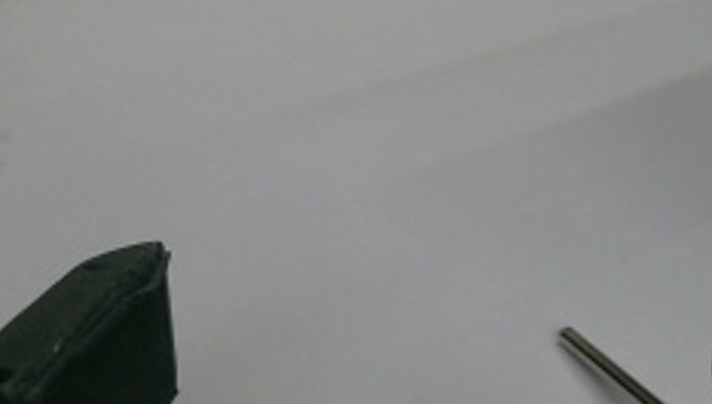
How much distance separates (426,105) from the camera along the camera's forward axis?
12.39 inches

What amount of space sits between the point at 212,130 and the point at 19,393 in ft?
0.805

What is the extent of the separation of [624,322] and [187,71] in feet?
0.773

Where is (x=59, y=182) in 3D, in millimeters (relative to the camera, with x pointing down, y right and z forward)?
(-8, -119, 271)

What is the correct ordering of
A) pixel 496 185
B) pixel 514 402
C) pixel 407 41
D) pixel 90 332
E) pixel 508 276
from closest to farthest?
pixel 90 332 < pixel 514 402 < pixel 508 276 < pixel 496 185 < pixel 407 41

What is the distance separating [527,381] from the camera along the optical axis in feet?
0.648

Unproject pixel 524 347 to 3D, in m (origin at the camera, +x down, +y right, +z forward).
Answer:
(0.046, 0.053, 0.207)

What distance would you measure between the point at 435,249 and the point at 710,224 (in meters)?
0.108

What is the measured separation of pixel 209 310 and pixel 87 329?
0.151 m

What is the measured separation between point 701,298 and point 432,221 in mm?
98

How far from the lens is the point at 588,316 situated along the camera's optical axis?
0.217 m

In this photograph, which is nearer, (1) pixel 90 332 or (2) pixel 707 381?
(1) pixel 90 332

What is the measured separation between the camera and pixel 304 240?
24.5 centimetres

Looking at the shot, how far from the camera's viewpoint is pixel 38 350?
0.219ft

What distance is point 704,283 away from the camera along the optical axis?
22.8 centimetres

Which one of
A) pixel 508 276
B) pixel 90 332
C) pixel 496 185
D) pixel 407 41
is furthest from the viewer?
pixel 407 41

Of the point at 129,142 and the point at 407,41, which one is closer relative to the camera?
the point at 129,142

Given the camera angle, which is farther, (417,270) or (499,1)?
(499,1)

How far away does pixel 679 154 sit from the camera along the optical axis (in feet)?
0.939

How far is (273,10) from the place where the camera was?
39.0 centimetres

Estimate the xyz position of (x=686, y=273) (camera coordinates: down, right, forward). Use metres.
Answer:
(0.026, 0.118, 0.231)

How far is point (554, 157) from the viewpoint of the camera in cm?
28.3

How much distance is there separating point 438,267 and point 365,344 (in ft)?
0.140
